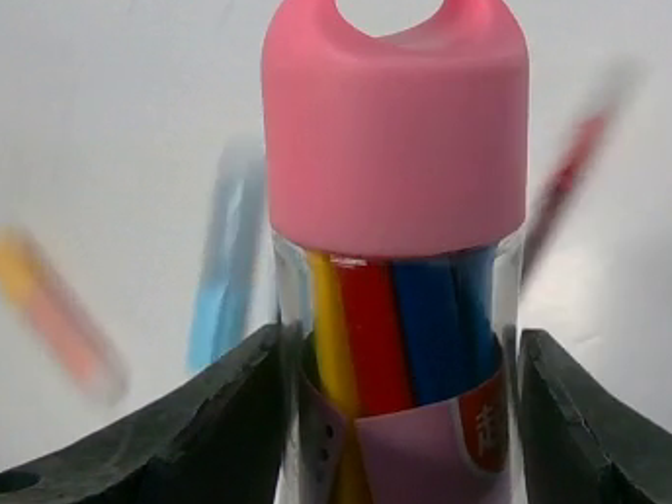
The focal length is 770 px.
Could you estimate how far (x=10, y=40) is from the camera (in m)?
0.513

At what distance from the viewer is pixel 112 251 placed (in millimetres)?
450

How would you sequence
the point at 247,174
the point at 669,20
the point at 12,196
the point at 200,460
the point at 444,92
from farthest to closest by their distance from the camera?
the point at 12,196 > the point at 247,174 > the point at 669,20 > the point at 444,92 > the point at 200,460

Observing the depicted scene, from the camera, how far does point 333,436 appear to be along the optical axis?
0.125 m

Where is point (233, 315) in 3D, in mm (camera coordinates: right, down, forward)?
(-52, 33, 406)

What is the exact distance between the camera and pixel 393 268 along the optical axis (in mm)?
118

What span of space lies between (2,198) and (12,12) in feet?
0.402

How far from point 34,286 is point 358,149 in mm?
401

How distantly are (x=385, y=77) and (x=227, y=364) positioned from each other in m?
0.051

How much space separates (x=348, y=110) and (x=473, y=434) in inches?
2.23

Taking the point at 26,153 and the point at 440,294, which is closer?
the point at 440,294

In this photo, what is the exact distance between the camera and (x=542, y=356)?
122mm

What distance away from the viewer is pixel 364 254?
118 mm

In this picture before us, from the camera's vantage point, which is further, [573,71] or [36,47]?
[36,47]

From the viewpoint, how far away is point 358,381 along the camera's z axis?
0.398 feet

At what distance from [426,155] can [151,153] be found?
0.356m

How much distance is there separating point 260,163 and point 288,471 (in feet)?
0.957

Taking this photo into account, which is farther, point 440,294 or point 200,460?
point 440,294

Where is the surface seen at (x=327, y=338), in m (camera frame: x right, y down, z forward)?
(-0.001, 0.014, 0.123)

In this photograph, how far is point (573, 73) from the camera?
345 millimetres

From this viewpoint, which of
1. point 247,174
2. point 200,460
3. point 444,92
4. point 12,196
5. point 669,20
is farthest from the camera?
point 12,196

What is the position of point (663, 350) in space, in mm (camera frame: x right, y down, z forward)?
(138, 42, 310)

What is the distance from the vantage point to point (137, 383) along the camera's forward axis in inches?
16.89
